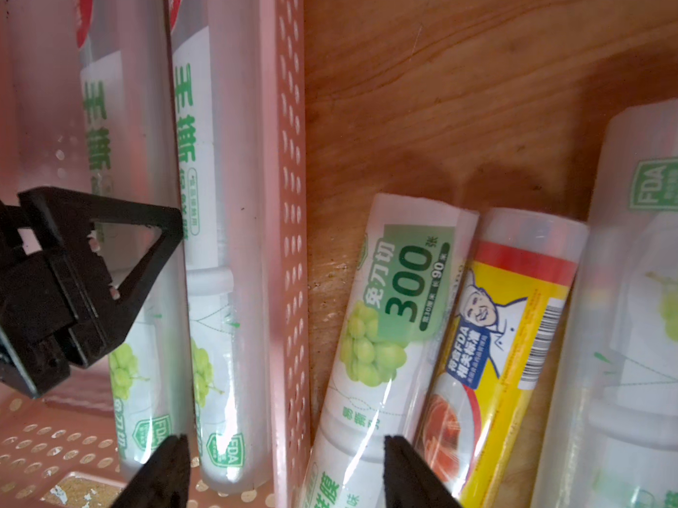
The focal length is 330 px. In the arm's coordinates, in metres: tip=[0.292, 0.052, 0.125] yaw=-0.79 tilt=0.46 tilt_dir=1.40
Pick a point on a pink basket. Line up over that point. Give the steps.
Pink basket: at (8, 144)
Where the gripper would land: (336, 364)
Offset right in the image ≈ -0.257 m
Offset up in the image ≈ 0.125 m
Image right, in the arm's axes = (cos(yaw), sin(yaw)) = (cos(-0.79), sin(-0.79)) = (0.704, -0.710)
Image up, in the arm's axes = (-sin(yaw), cos(yaw)) = (0.710, 0.704)
Move = offset right × image right + offset up × image up = -0.257 × (0.704, -0.710) + 0.125 × (0.710, 0.704) = (-0.092, 0.270) m
Goal = tip + move = (0.292, 0.052) + (-0.092, 0.270) = (0.200, 0.322) m
Distance to move = √((-0.092)² + 0.270²) = 0.285 m
Lined up to begin with (within 0.02 m)? 0.285 ≥ 0.02, so no
